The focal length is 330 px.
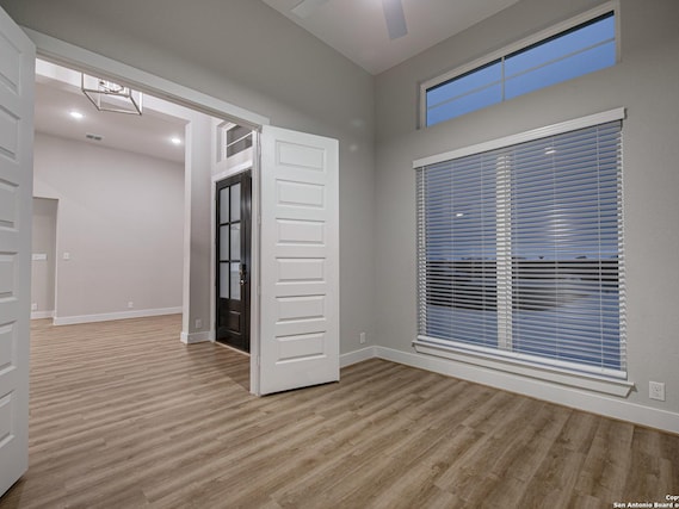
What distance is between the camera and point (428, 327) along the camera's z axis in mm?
3675

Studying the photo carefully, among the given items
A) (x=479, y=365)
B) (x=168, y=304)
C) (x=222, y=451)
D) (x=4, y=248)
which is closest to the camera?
(x=4, y=248)

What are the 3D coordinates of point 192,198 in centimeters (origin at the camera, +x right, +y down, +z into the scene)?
(-225, -86, 500)

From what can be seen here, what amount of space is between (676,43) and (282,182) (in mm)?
3067

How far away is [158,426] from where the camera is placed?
2.35 metres

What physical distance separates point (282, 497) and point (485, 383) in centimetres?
229

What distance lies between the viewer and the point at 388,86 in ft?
13.5

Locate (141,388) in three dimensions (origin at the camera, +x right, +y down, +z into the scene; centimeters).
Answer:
(-186, 125, 306)

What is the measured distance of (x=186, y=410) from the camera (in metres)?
2.59

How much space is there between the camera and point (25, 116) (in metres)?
1.76

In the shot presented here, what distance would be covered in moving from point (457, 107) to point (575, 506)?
134 inches

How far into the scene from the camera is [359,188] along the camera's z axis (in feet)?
13.2

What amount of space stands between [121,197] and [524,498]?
25.8ft

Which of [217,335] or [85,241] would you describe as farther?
[85,241]

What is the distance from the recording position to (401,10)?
1.97m

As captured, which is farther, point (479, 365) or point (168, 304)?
point (168, 304)

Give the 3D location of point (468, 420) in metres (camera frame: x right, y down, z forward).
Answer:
(0.96, 1.24, 2.48)

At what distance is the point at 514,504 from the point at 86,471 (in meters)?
2.28

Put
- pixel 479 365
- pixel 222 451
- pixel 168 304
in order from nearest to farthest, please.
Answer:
pixel 222 451 → pixel 479 365 → pixel 168 304

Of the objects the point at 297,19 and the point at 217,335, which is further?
the point at 217,335

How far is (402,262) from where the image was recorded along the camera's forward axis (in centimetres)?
389

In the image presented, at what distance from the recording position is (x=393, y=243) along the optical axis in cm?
399

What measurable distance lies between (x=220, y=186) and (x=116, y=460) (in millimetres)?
3865
